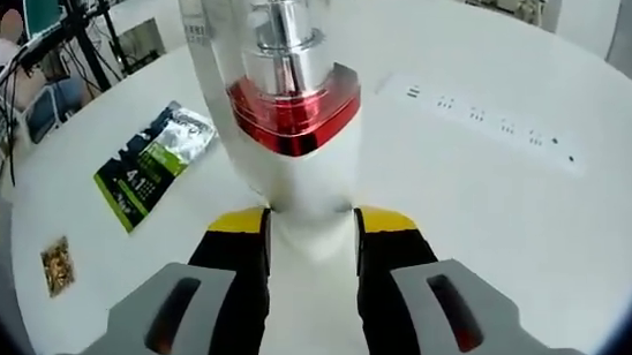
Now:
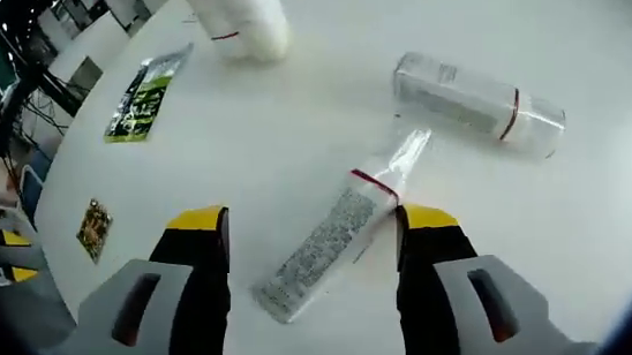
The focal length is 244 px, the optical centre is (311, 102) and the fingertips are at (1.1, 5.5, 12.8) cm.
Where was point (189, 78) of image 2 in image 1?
[200, 185]
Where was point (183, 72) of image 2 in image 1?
[201, 167]
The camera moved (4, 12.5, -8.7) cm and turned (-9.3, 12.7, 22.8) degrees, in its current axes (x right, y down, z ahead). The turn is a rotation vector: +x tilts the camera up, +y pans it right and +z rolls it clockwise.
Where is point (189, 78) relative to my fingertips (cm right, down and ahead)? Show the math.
Same point in image 1: (200, 185)
Lens distortion: too large to triangulate
Depth by eye: about 28.2 cm
Right of the camera: about -15.5 cm
Down from the camera: about -3.0 cm
Offset = (right, down, depth) - fingertips = (-15.5, -3.0, 28.2) - (1.1, 5.5, 12.8) = (-16.6, -8.5, 15.4) cm
If I closed now, would that point be between the fingertips? no
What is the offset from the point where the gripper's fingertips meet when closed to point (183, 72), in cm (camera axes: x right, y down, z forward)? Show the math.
Same point in image 1: (201, 167)
Lens distortion: too large to triangulate
Depth by eye: about 29.8 cm
Right of the camera: about -17.4 cm
Down from the camera: about -4.1 cm
Offset = (right, down, depth) - fingertips = (-17.4, -4.1, 29.8) - (1.1, 5.5, 12.8) = (-18.5, -9.6, 17.0) cm
If I closed now, would that point be between the fingertips? no
